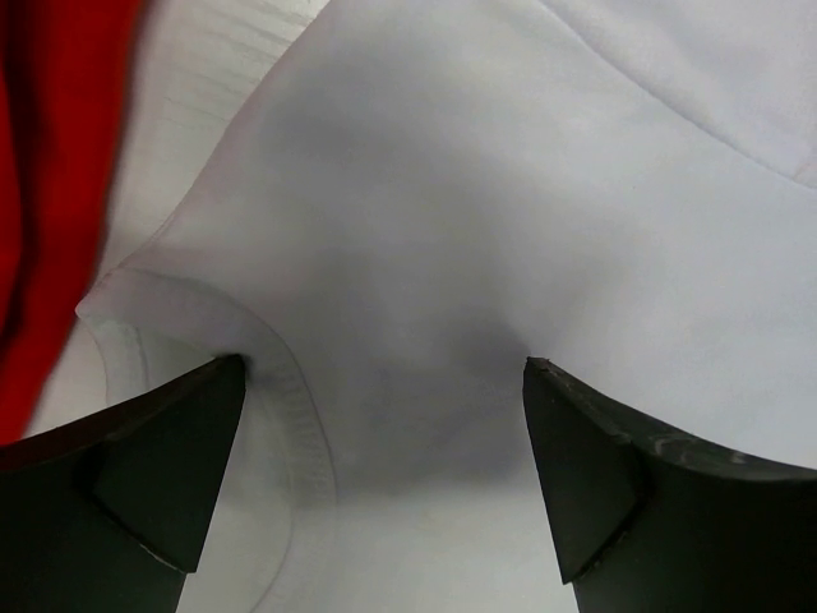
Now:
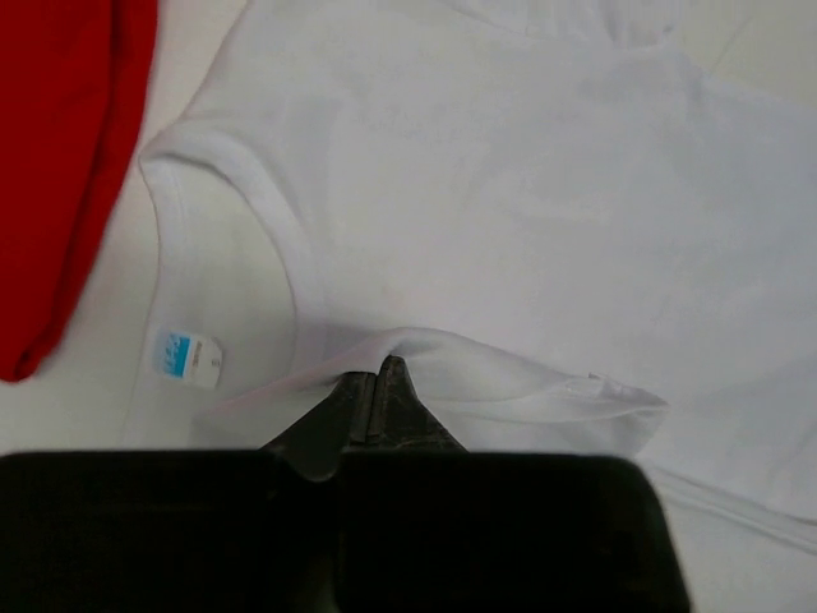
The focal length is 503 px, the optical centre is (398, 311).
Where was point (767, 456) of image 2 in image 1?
out of view
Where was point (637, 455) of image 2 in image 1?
out of view
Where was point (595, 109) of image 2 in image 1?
out of view
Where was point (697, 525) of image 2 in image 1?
out of view
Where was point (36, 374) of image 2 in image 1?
out of view
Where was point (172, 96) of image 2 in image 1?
[145, 216]
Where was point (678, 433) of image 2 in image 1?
out of view
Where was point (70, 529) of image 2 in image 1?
on the gripper
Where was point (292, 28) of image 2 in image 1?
[364, 122]
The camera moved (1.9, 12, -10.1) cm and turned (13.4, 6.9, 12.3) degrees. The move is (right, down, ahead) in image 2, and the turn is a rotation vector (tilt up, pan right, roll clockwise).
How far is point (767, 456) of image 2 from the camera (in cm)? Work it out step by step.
Match in image 1: out of view, so can't triangulate
Depth ≈ 31.9 cm
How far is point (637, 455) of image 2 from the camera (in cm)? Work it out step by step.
Match in image 1: out of view, so can't triangulate
Depth ≈ 29.9 cm
